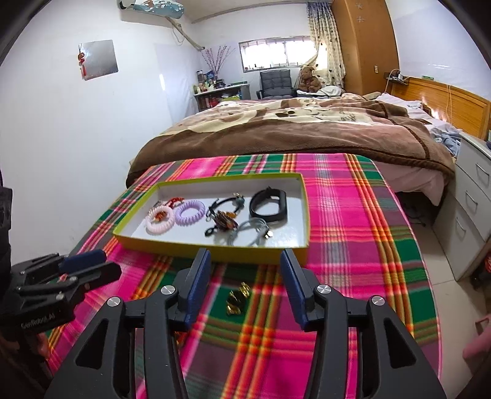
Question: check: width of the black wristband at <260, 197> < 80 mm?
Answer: yes

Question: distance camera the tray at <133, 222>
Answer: roughly 293 mm

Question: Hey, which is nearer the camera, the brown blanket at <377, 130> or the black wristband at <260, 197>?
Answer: the black wristband

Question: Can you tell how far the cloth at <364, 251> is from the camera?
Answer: roughly 187 mm

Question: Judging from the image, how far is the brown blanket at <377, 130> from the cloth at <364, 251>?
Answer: roughly 759 mm

